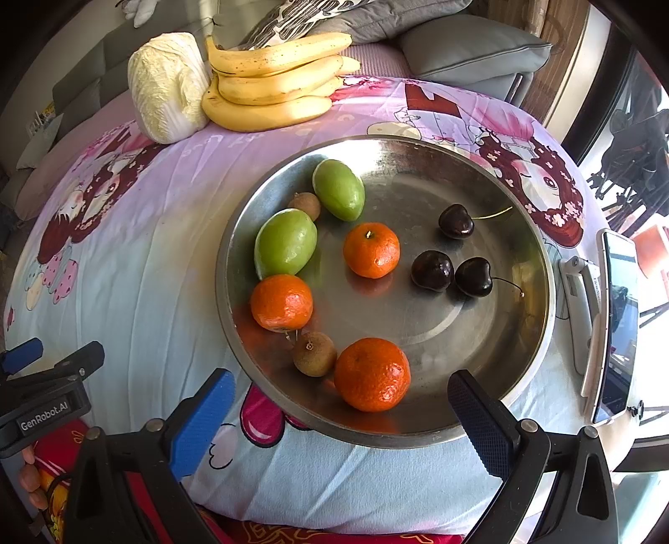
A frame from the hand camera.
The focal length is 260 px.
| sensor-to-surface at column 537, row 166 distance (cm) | 22.2 |
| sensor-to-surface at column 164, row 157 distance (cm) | 25.2 |
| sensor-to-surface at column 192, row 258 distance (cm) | 18.6 |
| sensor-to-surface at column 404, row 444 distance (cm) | 10.7 |
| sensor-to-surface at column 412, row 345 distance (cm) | 15.9 |
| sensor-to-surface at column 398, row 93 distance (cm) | 28.9 |
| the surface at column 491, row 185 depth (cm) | 17.5 |
